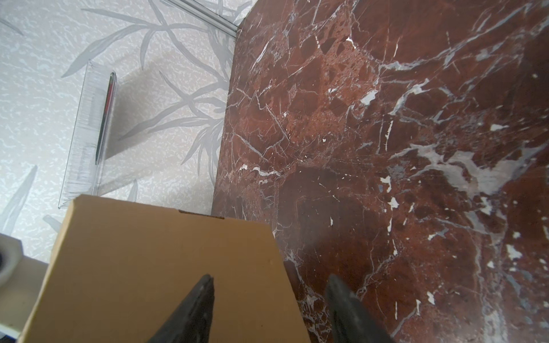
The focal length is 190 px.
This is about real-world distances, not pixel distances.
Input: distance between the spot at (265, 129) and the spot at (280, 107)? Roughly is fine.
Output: 64 mm
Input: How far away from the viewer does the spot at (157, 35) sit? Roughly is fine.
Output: 641 mm
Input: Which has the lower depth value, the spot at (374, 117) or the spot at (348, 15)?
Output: the spot at (374, 117)
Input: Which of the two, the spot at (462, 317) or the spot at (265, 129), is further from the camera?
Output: the spot at (265, 129)
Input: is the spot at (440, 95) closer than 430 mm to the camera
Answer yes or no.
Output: yes
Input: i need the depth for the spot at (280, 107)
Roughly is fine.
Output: 405 mm
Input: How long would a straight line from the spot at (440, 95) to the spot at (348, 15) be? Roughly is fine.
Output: 185 mm
